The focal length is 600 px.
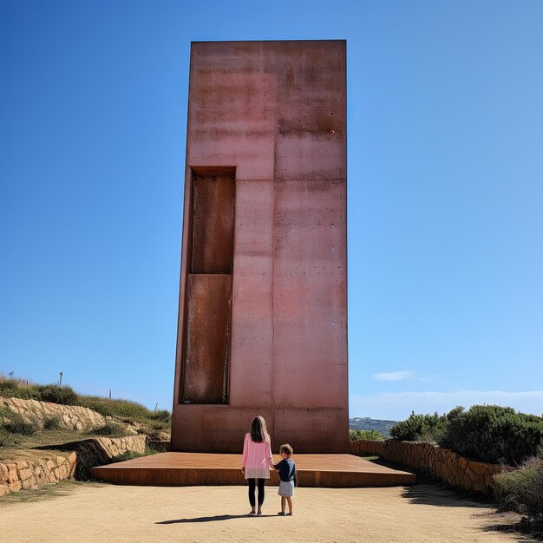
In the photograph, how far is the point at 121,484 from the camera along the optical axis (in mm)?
10188

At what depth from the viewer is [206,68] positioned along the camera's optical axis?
639 inches

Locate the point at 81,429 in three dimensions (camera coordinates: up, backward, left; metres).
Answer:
(-5.06, -19.27, 6.06)

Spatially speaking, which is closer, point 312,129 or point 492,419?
point 492,419

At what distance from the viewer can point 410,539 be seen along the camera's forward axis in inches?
237

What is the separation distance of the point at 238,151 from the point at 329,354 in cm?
574

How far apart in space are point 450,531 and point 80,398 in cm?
1986

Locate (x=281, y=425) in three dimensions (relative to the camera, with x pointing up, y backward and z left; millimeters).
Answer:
(-3651, -14297, -237)

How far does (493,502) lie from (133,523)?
5095 mm

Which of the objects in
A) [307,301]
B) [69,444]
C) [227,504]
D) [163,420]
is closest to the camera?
[227,504]

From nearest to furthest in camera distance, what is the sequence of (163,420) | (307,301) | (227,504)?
1. (227,504)
2. (307,301)
3. (163,420)

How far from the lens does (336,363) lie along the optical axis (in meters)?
14.6

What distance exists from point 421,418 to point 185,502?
11093 millimetres

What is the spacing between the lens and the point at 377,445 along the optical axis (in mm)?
20266

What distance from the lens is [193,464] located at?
10.9 meters

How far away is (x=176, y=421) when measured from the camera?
1442 centimetres

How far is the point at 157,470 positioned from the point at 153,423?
14.4m

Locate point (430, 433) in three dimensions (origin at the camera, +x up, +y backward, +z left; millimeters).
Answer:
(-4230, -15766, -4162)

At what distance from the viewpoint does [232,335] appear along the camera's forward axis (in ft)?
48.8

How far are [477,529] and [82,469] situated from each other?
754cm

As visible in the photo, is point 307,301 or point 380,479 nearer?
point 380,479

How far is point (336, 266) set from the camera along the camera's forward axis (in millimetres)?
15086
